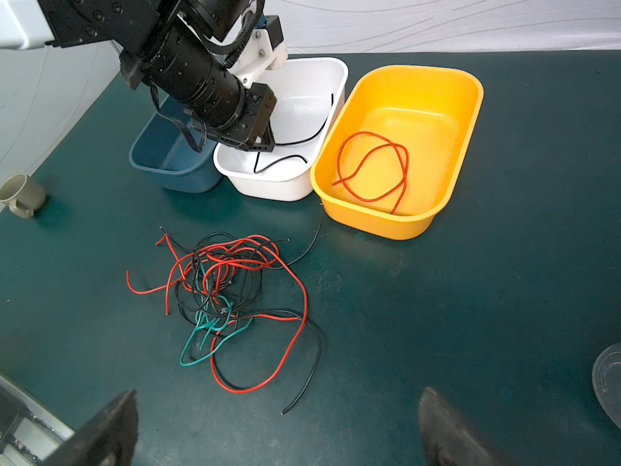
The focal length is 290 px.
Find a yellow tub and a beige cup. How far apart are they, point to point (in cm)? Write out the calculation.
Yellow tub: pixel (417, 106), depth ~ 44.0 cm
Beige cup: pixel (20, 194), depth ~ 54.0 cm
Difference across the image ~ 71.2 cm
Depth difference = 54.0 - 44.0 = 10.0 cm
Straight-line distance = sqrt(difference across the image**2 + depth difference**2) = sqrt(71.2**2 + 10.0**2) = 71.9 cm
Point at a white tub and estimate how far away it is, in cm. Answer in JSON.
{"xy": [307, 80], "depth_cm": 50.4}
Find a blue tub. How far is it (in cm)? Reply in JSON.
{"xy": [181, 176], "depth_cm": 43.7}
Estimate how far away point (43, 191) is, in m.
0.585
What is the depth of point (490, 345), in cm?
28.9
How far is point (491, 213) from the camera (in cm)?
35.1
